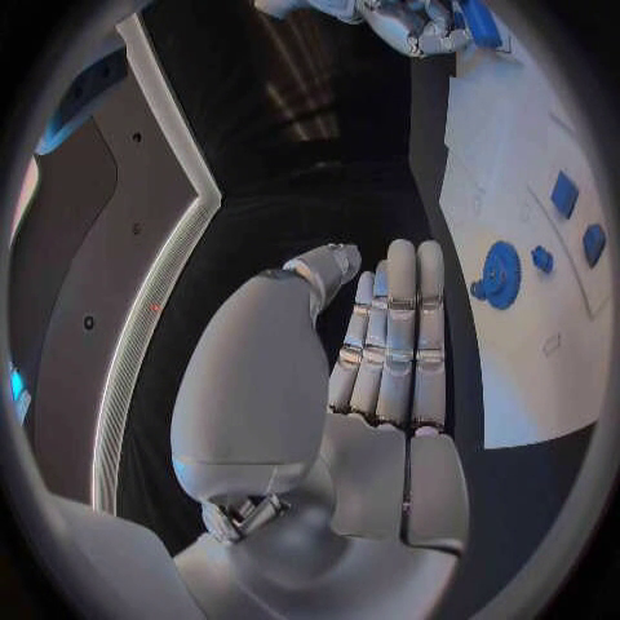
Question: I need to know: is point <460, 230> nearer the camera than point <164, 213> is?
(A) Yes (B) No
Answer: A

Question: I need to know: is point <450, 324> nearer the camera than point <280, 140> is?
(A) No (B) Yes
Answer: B

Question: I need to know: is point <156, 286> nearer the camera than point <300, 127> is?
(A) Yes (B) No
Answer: B

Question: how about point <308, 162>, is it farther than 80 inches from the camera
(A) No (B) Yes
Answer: A

